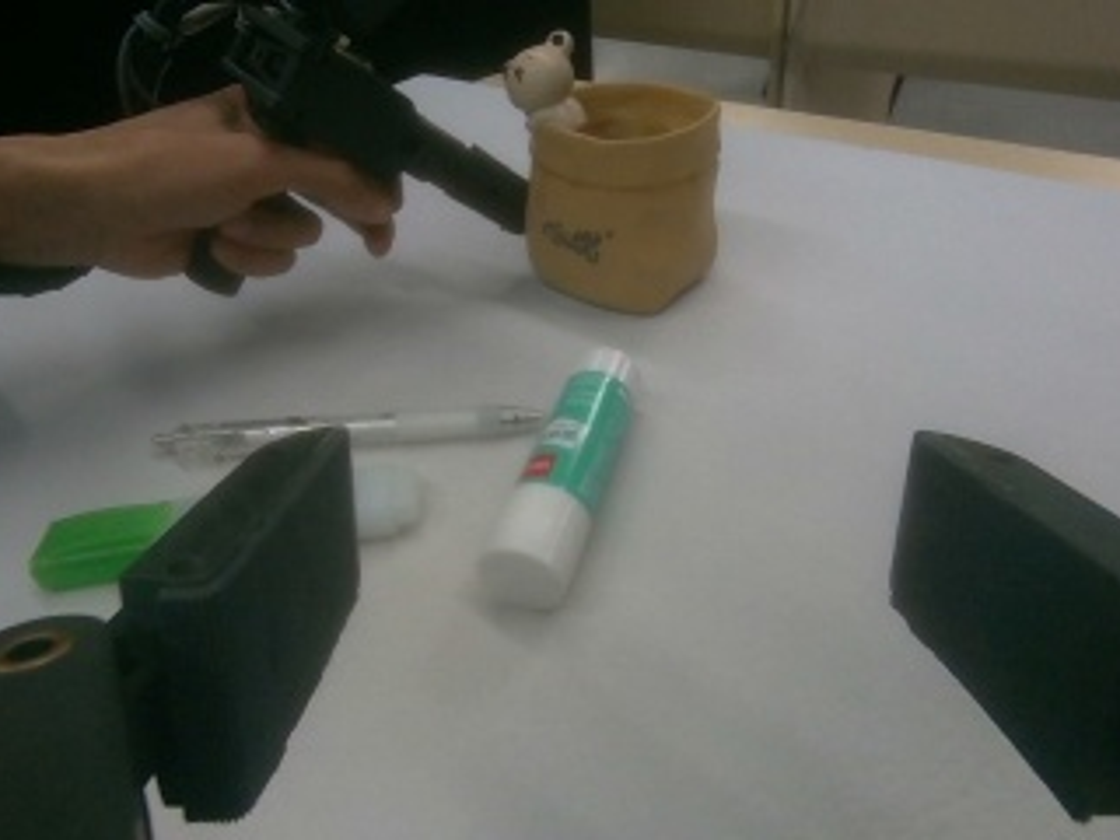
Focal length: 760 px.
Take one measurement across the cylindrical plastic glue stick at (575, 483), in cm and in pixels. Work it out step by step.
Real size ≈ 2.4 cm
Opposite edges: (531, 462), (603, 496)
Size in pixels = √((603 − 531)² + (496 − 462)²) = 80 px
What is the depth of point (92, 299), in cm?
38.9
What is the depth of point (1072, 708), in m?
0.07
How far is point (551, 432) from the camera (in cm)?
23.7
